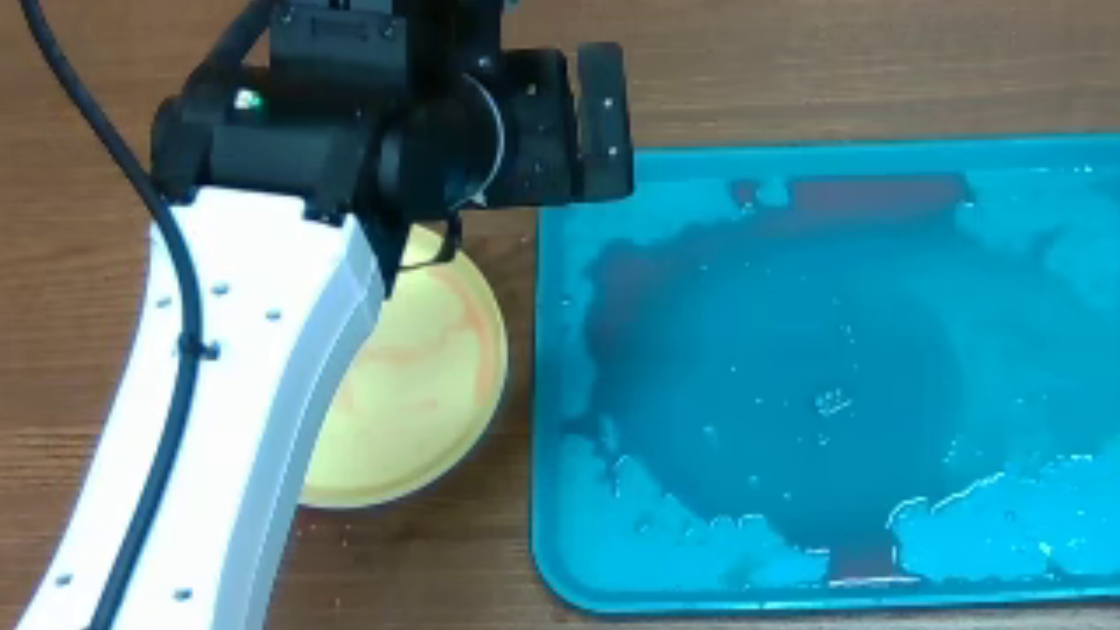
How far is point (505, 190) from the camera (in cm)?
69.8
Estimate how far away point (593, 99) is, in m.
0.70
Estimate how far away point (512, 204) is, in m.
0.70
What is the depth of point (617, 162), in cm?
70.8
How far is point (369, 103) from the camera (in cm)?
52.1
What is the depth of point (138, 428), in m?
0.47
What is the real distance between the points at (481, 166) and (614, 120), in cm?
7.5
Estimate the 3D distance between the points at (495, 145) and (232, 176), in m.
0.17
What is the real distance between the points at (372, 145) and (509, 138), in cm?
16.7
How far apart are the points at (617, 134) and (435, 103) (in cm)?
11.1
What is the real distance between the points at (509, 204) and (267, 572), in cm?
25.8
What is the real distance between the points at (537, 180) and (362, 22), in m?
0.14
